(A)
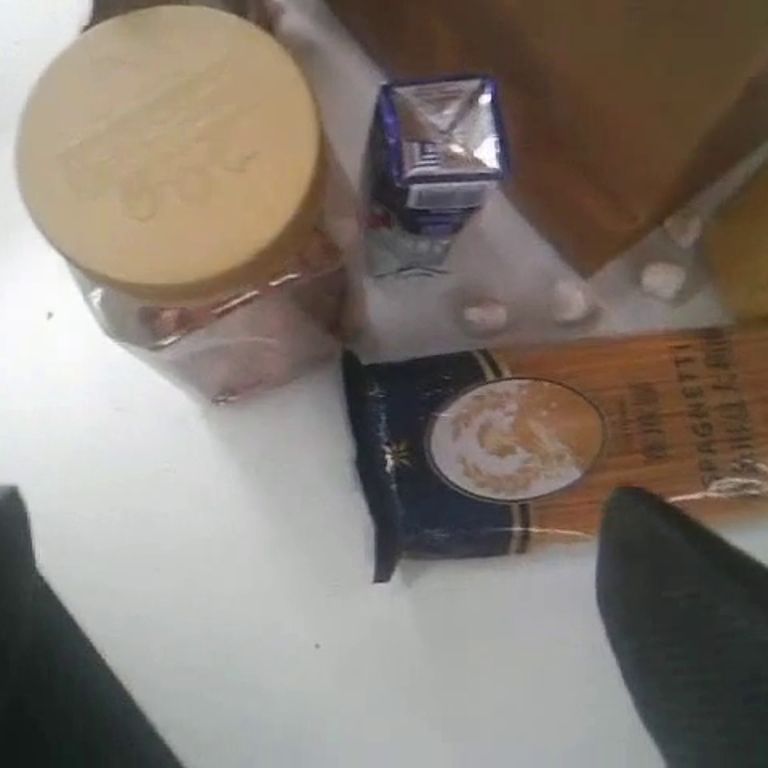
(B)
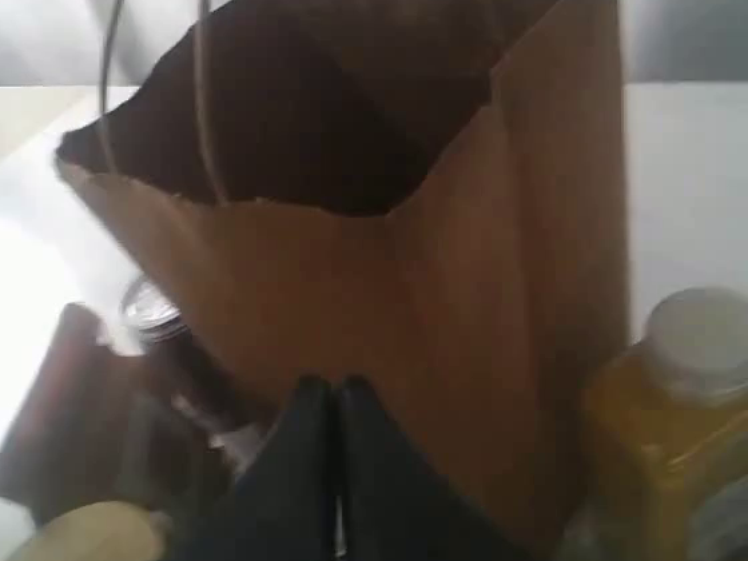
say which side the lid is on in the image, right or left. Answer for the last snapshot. right
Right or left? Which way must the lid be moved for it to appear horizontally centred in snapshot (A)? right
